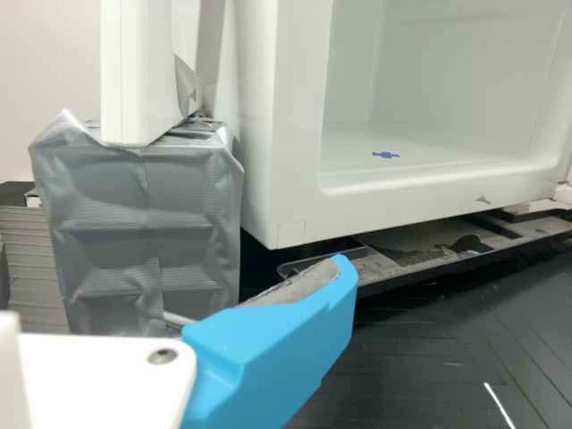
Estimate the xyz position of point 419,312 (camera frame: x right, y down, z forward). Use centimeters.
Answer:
(9.2, 7.0, 27.7)

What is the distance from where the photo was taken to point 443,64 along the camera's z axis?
1.423 feet

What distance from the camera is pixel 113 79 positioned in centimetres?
18.0

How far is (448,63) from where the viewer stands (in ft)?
1.408

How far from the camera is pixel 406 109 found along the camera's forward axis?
1.577 ft

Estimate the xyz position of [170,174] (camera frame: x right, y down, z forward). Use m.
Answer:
(-0.059, -0.019, 0.192)

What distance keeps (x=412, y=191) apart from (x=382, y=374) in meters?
0.123

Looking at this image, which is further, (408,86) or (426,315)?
(408,86)

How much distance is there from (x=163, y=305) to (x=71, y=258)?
0.177 ft

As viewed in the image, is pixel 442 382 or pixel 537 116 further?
pixel 537 116

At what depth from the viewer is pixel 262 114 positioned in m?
0.218

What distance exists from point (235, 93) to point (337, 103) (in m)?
0.314

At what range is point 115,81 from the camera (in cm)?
18.0

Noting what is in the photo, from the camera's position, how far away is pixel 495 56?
15.07 inches

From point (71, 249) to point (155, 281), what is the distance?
45mm

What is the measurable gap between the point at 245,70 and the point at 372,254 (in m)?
0.156

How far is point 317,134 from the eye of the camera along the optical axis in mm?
231

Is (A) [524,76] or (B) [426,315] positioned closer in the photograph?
(B) [426,315]

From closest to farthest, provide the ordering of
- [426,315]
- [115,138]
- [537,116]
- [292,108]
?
[115,138]
[292,108]
[426,315]
[537,116]

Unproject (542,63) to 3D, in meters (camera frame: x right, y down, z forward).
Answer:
(0.222, -0.133, 0.346)

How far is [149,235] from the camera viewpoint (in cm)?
20.7

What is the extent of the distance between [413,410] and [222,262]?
12.9cm

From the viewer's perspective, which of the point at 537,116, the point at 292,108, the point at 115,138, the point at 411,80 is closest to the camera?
the point at 115,138
